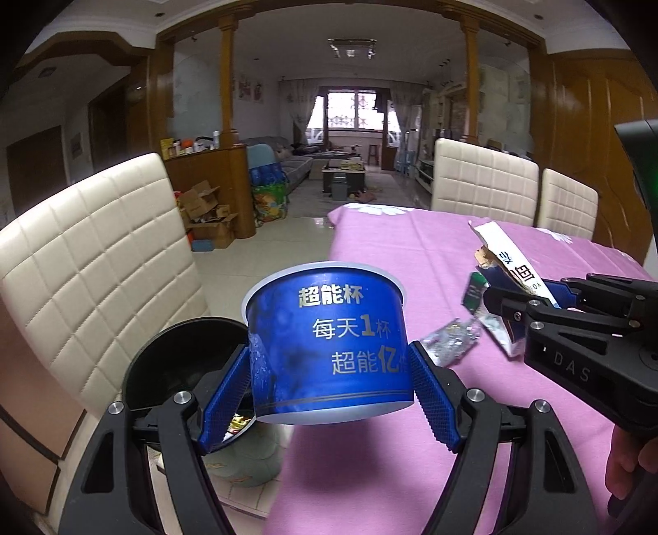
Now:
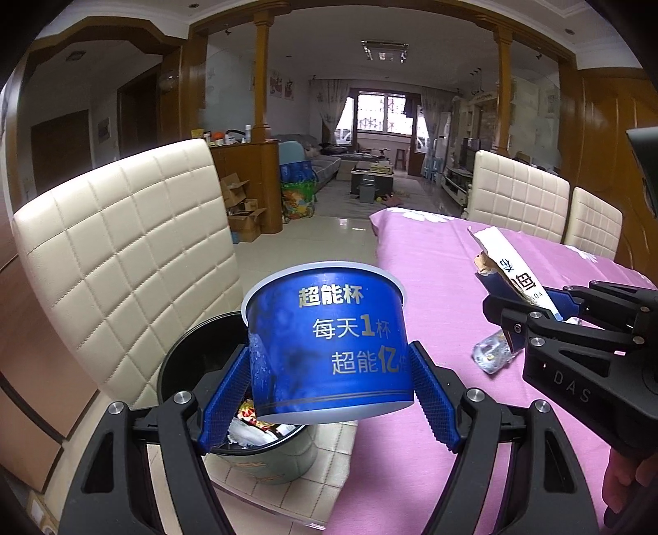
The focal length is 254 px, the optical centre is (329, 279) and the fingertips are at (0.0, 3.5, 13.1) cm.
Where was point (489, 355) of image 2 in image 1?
[434, 351]
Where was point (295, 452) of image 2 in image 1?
[263, 455]
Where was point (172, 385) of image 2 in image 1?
[137, 392]
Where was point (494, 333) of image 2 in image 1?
[443, 326]
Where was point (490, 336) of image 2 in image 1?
[437, 330]
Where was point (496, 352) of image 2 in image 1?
[439, 348]
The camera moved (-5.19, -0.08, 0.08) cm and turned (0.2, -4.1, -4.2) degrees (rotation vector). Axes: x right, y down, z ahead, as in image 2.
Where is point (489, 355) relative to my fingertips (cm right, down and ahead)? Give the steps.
Match in image 1: (434, 351)
Lens distortion: too large to triangulate
Depth ≈ 21.2 cm
Right of the camera ≈ 16.3 cm
Down from the camera ≈ 7.7 cm
From the fingertips = (right, down, depth) - fingertips = (16.3, 7.7, 21.2) - (0.0, 3.5, 13.1) = (16.3, 4.2, 8.1) cm
Between the fingers? no
